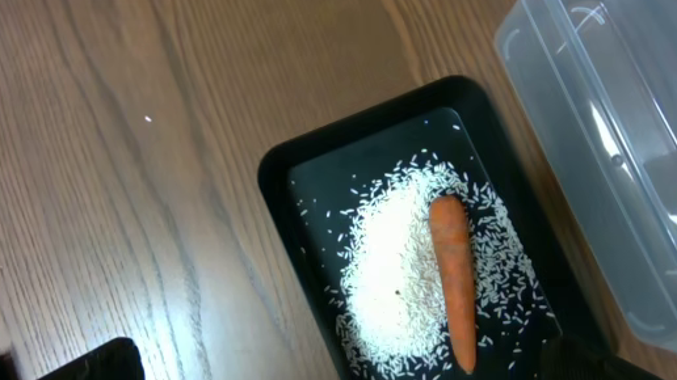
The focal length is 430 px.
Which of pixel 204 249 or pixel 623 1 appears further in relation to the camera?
pixel 623 1

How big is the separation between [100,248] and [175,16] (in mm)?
206

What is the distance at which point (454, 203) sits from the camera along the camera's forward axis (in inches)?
12.90

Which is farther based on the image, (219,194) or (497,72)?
(497,72)

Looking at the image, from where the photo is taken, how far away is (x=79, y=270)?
334mm

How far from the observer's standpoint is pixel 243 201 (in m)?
0.35

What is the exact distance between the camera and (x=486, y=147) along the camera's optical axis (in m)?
0.36

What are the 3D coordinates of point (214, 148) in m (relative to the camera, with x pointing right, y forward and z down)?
(-0.102, 0.355, -0.034)

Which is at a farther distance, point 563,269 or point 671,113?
point 671,113

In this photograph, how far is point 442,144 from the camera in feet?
1.19

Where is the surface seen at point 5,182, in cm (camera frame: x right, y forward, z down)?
(-27.0, 34.4, -0.6)

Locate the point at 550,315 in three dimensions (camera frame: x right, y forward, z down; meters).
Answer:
(0.172, 0.339, 0.102)

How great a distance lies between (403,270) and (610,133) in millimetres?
173

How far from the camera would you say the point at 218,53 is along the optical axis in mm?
370

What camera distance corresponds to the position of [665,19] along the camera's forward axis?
15.15 inches

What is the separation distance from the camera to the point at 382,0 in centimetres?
38.5

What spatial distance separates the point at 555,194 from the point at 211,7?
0.34 metres

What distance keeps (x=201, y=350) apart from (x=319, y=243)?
4.90 inches

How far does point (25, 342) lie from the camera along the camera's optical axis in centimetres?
32.3

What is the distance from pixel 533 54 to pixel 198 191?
283 mm

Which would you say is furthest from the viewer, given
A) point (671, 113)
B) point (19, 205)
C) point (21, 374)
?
point (671, 113)

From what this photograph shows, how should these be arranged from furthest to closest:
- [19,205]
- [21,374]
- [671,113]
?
[671,113] → [19,205] → [21,374]

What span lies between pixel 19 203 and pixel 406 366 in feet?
1.10
